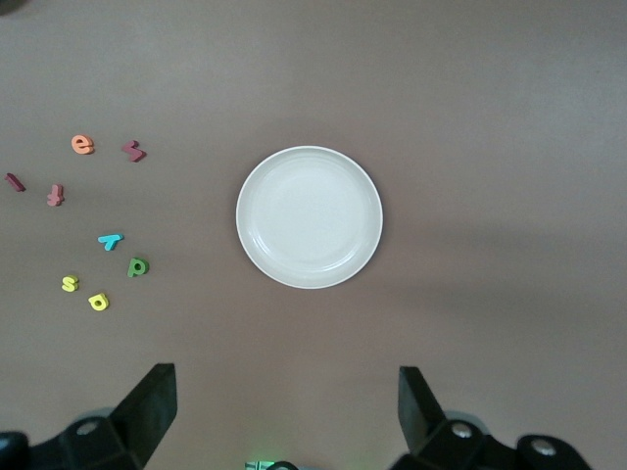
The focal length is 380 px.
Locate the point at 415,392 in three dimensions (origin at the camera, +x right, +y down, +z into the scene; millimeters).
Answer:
(33, 52, 125)

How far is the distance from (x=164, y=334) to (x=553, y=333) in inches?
23.46

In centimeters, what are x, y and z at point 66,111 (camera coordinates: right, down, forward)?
(-34.7, -17.4, 52.1)

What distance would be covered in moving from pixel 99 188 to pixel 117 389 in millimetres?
344

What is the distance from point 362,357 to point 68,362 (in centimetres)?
49.4

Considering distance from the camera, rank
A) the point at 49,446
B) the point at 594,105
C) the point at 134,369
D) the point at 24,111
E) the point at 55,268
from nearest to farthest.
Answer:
the point at 49,446 → the point at 594,105 → the point at 24,111 → the point at 55,268 → the point at 134,369

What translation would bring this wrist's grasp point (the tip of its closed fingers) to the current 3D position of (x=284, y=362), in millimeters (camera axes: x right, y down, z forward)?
(-39, 141, 438)

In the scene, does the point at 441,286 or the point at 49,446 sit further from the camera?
the point at 441,286

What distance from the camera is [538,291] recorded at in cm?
54.0

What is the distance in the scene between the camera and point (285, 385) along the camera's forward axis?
0.613 meters

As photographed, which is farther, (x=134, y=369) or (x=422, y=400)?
(x=134, y=369)

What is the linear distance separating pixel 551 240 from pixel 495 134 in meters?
0.169

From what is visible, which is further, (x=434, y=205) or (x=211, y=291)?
(x=211, y=291)

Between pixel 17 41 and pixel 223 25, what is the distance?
282mm

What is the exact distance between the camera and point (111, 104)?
0.514 meters

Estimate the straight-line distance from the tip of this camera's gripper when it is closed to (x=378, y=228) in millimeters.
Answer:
368

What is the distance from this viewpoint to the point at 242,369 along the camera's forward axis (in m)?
0.612

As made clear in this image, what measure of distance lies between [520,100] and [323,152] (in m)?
0.258

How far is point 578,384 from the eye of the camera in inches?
22.47

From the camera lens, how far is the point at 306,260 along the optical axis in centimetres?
55.0

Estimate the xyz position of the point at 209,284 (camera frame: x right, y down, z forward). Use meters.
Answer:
(-0.163, 0.073, 0.577)

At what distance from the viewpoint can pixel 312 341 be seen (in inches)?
23.17

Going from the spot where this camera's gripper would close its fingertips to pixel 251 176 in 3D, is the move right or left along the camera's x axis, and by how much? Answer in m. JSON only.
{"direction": "left", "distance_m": 0.075}

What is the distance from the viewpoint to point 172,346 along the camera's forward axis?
61.0cm

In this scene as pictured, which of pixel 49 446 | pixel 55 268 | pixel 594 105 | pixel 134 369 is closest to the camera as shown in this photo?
pixel 49 446

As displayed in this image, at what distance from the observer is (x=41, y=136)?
533 millimetres

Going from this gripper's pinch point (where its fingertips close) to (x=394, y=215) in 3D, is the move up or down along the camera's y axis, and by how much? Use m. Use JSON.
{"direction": "up", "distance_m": 0.088}
